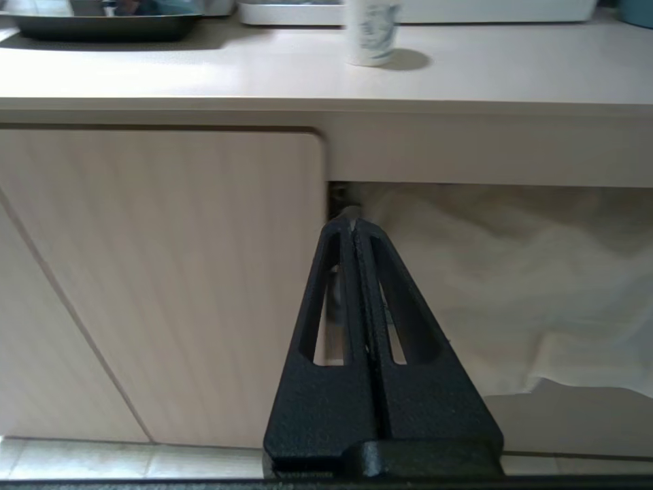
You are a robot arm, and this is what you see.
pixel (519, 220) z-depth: 76.1 cm.
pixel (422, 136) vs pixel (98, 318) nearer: Pixel (422, 136).
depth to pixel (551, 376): 77.6 cm.
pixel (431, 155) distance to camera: 50.4 cm.
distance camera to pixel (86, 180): 52.3 cm.
